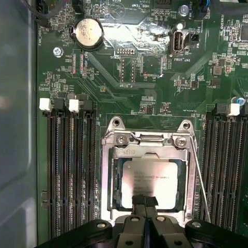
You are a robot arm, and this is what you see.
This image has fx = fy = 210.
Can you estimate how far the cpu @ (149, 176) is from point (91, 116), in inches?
2.6 in
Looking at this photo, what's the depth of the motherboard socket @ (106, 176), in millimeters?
168 mm
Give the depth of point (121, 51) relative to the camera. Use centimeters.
16.1 cm
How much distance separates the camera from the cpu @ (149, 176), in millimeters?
161 mm
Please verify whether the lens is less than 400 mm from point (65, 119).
Yes
